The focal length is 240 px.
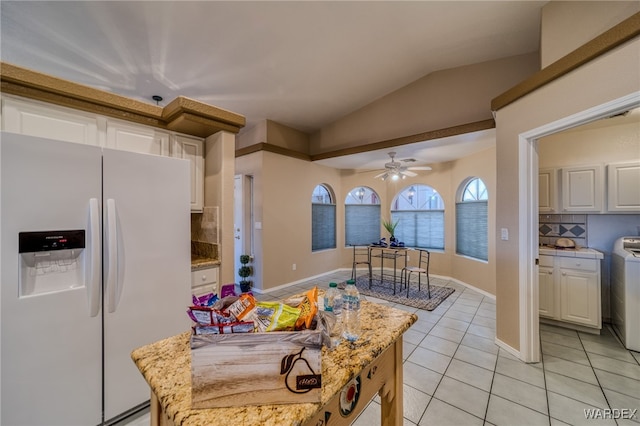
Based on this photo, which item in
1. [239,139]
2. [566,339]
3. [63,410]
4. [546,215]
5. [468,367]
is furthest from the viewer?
[239,139]

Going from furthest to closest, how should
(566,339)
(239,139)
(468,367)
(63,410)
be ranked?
(239,139)
(566,339)
(468,367)
(63,410)

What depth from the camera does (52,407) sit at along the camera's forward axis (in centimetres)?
134

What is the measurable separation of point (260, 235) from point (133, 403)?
2.73 metres

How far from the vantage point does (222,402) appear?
0.60 m

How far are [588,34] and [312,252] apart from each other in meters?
4.54

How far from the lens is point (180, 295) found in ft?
6.02

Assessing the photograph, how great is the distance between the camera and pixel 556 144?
122 inches

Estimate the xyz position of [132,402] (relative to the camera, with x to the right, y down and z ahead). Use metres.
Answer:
(-1.26, 1.28, 1.62)

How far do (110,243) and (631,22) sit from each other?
3.45m

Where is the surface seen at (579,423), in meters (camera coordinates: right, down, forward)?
(1.71, 1.38, 1.58)

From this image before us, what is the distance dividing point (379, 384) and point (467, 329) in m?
2.45

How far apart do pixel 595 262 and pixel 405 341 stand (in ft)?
7.11

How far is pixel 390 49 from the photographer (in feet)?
9.74

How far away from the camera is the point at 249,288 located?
3.98 metres

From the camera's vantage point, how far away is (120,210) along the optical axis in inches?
61.0

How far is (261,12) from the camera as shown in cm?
220

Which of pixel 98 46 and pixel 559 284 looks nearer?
pixel 98 46

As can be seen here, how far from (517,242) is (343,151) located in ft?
9.80

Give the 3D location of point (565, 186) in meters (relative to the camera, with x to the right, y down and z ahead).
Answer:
(3.04, -0.33, 2.97)

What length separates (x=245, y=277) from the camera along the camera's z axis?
4117 mm

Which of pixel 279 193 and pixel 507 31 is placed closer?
pixel 507 31
